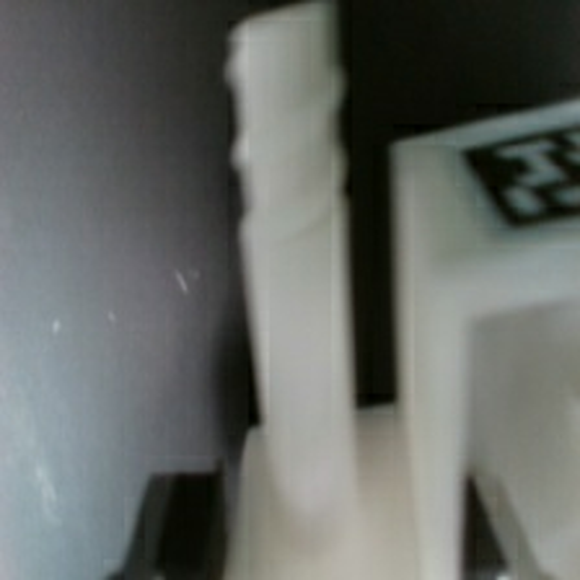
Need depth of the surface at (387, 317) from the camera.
78 mm
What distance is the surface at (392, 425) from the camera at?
79 mm
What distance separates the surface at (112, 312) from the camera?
83 mm
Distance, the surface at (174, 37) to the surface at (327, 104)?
27 mm
